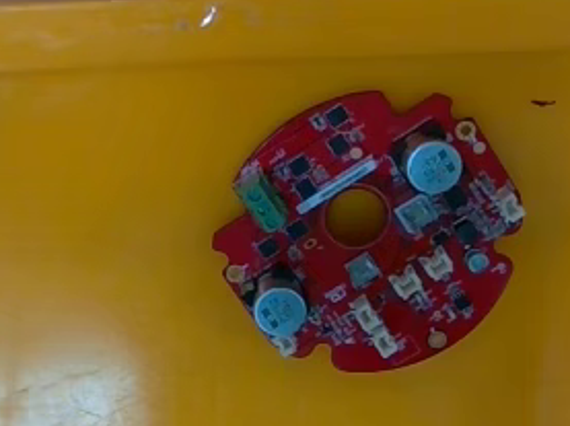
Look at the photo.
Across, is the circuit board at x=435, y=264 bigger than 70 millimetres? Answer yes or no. Yes
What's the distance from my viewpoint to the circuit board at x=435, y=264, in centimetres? Roughly 25.5 centimetres from the viewpoint.
